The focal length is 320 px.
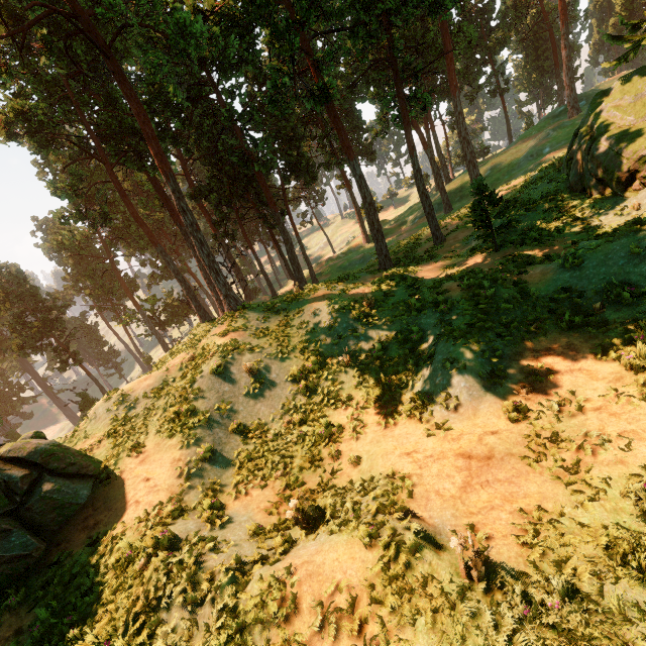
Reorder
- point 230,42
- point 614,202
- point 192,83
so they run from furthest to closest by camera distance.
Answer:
point 192,83 > point 230,42 > point 614,202

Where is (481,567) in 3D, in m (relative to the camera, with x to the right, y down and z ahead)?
(2.32, 3.58, 4.72)

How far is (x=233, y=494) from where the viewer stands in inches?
388

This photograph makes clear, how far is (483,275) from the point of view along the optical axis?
40.6ft

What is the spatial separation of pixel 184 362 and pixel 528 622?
14947 millimetres

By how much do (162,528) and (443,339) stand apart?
9877mm

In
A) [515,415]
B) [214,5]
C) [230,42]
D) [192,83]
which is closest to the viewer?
[515,415]

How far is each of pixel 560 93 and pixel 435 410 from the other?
77933mm

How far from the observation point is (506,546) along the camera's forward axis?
536 centimetres

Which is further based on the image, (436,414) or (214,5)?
(214,5)

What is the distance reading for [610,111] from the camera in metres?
13.5

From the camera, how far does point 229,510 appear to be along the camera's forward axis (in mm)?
9281

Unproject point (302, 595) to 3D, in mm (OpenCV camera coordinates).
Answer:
(-363, 4767, 5660)

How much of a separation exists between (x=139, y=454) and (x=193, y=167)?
64.5m

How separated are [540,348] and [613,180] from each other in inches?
354

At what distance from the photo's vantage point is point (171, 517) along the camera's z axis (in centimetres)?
896

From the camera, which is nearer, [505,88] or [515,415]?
[515,415]

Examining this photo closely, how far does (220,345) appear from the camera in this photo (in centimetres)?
1549

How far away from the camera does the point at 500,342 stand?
9.67 m

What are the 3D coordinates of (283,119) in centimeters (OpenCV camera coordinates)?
(-415, -2115, 3359)

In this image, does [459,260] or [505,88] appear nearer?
[459,260]

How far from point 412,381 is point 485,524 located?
526 centimetres

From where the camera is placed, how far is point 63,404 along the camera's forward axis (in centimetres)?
6881
